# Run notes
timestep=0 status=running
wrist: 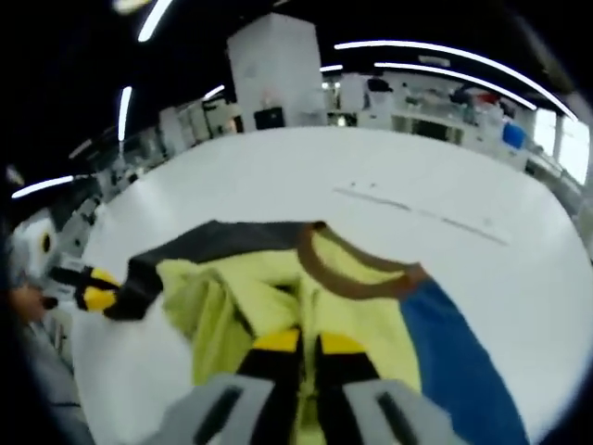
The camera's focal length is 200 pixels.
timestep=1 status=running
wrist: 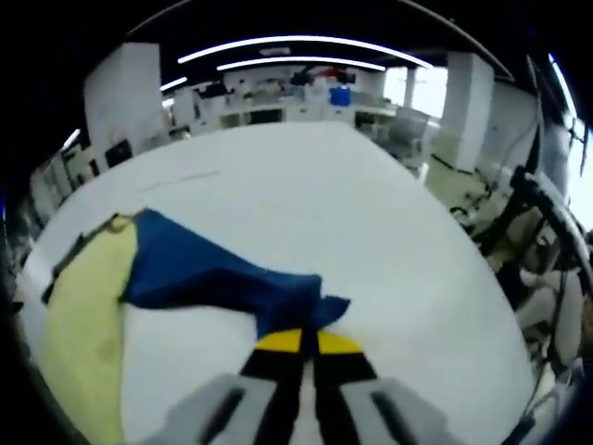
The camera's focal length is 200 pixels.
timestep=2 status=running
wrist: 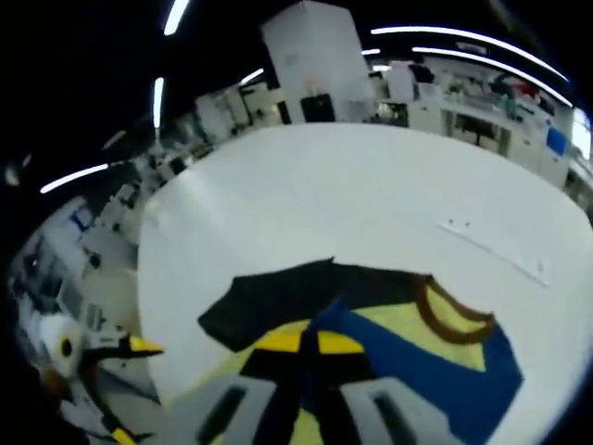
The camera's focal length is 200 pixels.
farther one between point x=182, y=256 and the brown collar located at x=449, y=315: Point x=182, y=256.
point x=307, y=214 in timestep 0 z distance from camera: 0.268 metres.
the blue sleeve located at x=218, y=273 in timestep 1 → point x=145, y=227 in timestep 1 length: 0.222 metres.
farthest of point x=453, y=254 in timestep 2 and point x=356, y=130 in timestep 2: Point x=356, y=130 in timestep 2.
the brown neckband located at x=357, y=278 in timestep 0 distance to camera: 0.168 metres.
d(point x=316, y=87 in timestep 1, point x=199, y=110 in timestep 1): 1.462 metres.
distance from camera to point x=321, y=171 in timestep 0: 0.387 metres.
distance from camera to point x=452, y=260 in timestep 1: 0.204 metres.
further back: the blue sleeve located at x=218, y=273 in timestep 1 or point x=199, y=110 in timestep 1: Point x=199, y=110 in timestep 1.
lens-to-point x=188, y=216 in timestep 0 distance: 0.330 metres.
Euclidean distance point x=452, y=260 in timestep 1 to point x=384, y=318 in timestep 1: 0.140 metres.
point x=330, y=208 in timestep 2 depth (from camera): 0.412 metres.
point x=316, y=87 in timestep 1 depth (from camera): 1.771 metres.
